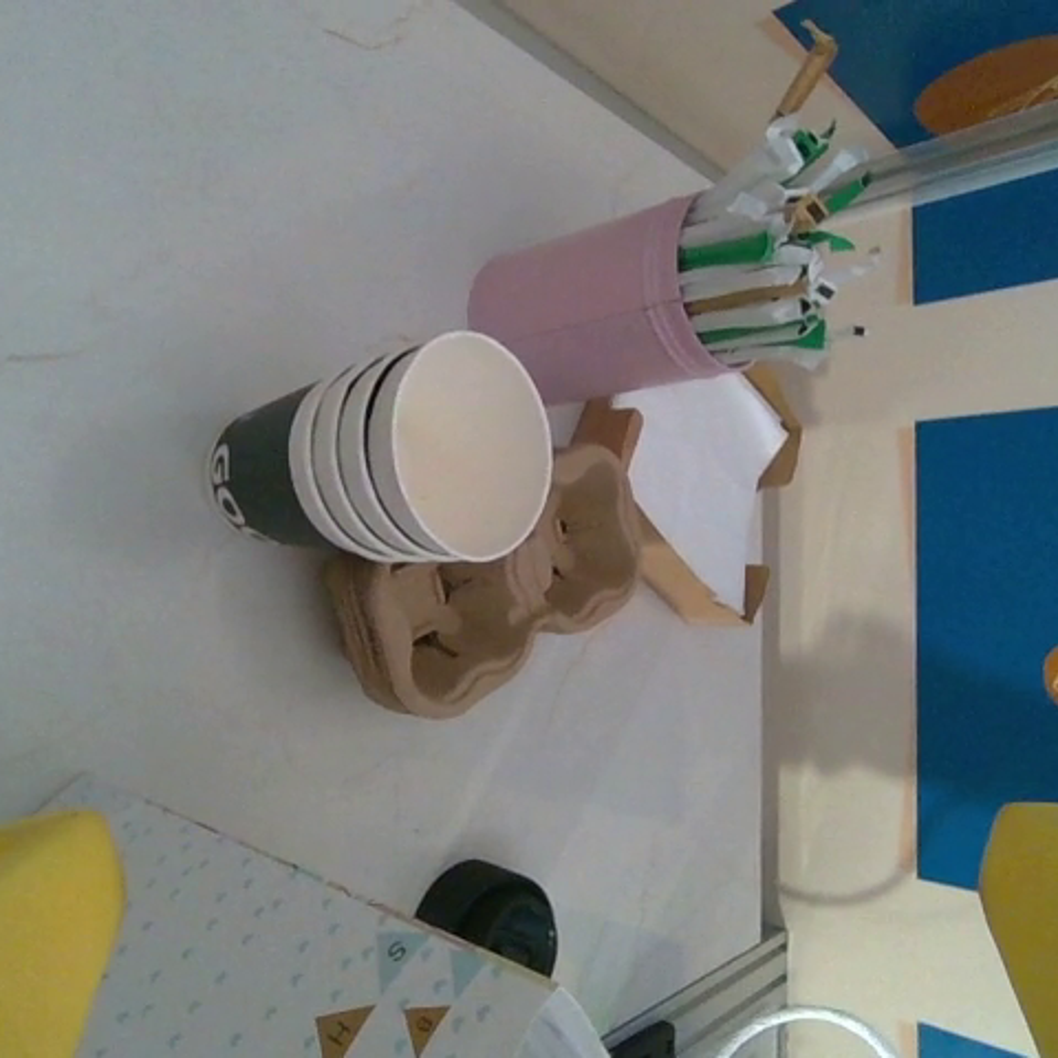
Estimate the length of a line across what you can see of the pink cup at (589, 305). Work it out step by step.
True size ≈ 9.8 cm
Edges: (574, 235), (610, 396)
Apparent size = √((610 - 574)² + (396 - 235)²) = 165 px
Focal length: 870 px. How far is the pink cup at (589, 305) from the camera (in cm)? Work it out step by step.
Distance = focal length · true size / apparent size = 870 · 9.8 / 165 = 51.7 cm
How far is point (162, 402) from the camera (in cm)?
40.3
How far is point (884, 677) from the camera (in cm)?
80.7
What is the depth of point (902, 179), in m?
0.810
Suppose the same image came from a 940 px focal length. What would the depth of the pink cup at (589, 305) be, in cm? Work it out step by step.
Distance = focal length · true size / apparent size = 940 · 9.8 / 165 = 55.8 cm
